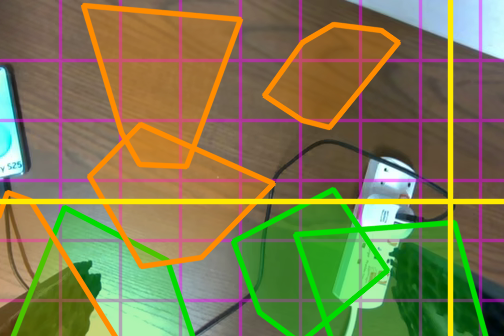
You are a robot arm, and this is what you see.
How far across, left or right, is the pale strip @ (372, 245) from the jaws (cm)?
Right: 18.9 centimeters
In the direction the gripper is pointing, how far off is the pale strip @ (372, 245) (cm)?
25.6 centimeters
